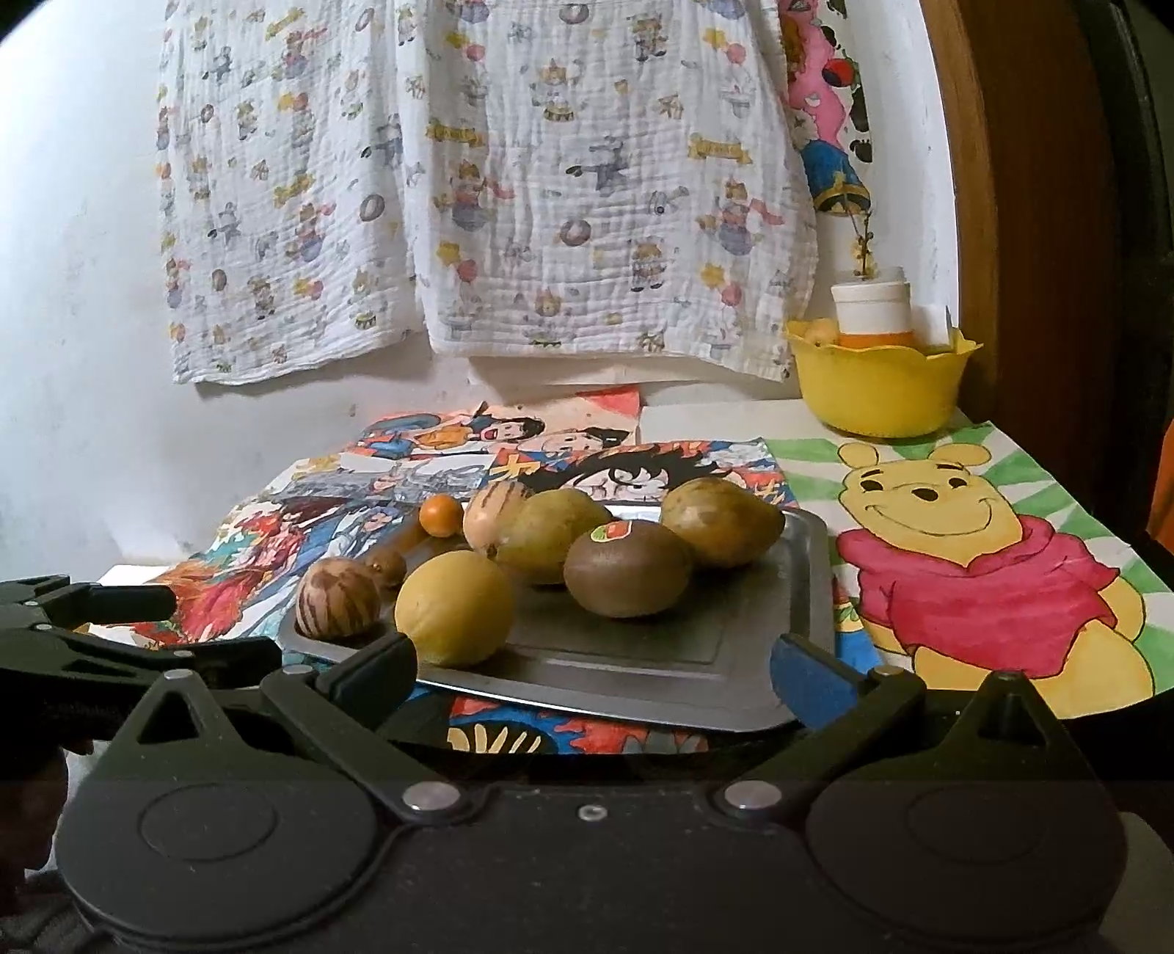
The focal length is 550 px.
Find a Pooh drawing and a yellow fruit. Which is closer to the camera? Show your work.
Pooh drawing: at (972, 588), depth ≈ 27.0 cm
Yellow fruit: at (454, 607), depth ≈ 23.6 cm
Comparison: 23.6 < 27.0
Closer: yellow fruit
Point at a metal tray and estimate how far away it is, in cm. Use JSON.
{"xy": [690, 667], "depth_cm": 24.5}
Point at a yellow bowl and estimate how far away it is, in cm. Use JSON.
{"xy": [890, 392], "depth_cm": 44.1}
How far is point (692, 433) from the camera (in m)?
0.578
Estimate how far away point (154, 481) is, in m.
0.864
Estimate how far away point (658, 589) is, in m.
0.265
